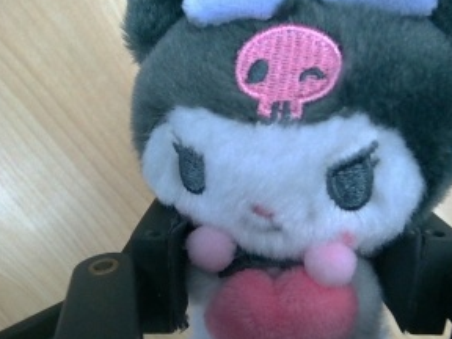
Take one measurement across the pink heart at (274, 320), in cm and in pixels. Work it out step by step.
True size: about 3.1 cm
Edge pixels: (206, 320), (353, 320)
Size in the image = 353 - 206 = 147 px
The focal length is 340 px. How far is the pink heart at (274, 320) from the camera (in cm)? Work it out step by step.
Distance from the camera = focal length * true size / size in the image = 340 * 3.1 / 147 = 7.2 cm
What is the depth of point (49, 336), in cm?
6.3
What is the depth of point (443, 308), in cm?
7.4
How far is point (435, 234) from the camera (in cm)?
7.4
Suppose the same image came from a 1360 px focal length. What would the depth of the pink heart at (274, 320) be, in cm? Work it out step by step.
Distance from the camera = focal length * true size / size in the image = 1360 * 3.1 / 147 = 28.7 cm
